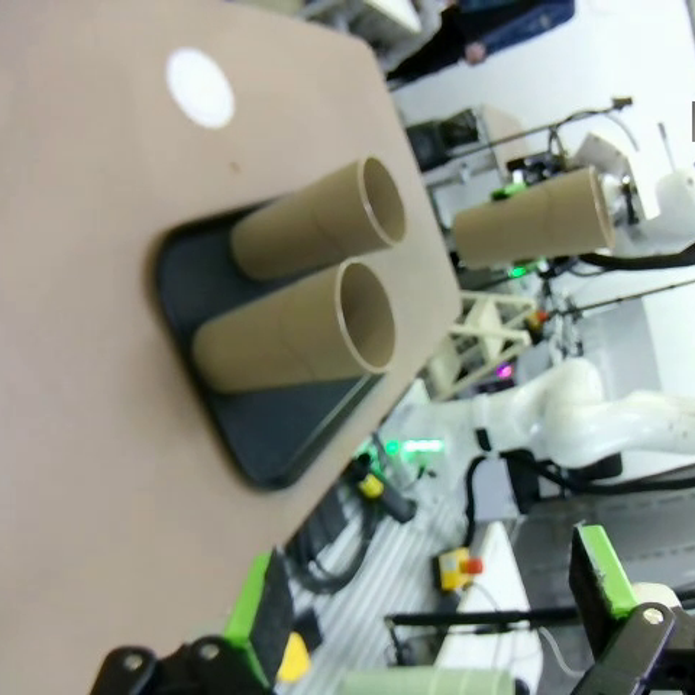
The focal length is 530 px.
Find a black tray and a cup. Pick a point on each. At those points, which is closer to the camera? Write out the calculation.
Black tray: at (275, 430), depth ≈ 50.9 cm
Cup: at (346, 216), depth ≈ 42.6 cm
Compare the depths: 42.6 < 50.9
Closer: cup
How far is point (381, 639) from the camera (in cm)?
84.8
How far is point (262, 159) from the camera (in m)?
0.57
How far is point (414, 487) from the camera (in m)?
1.00
